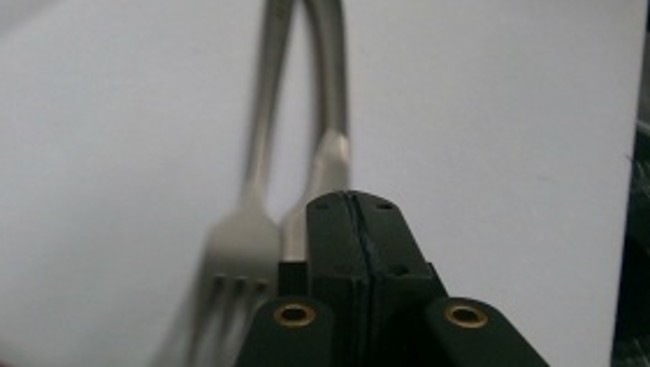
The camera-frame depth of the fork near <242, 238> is 14.9 cm.
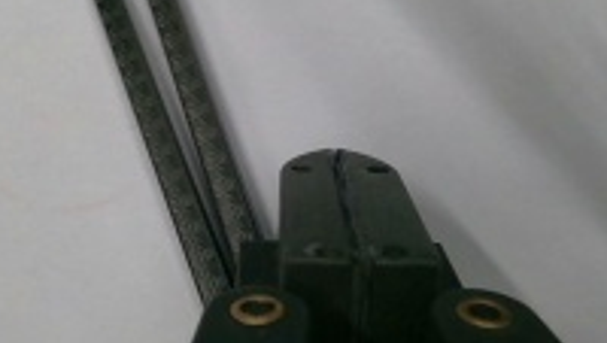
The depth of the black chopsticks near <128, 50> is 12.2 cm.
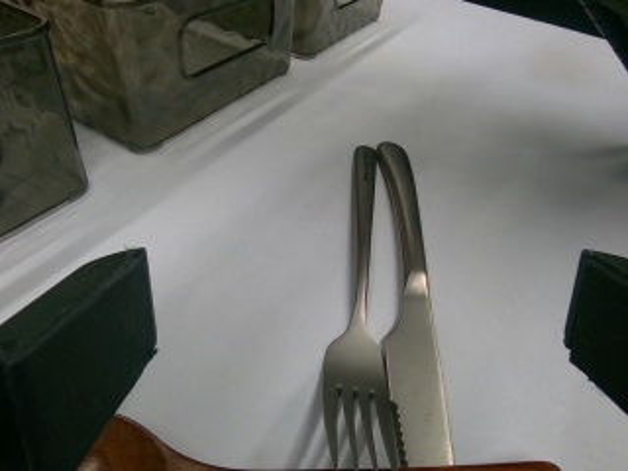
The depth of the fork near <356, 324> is 17.3 cm.
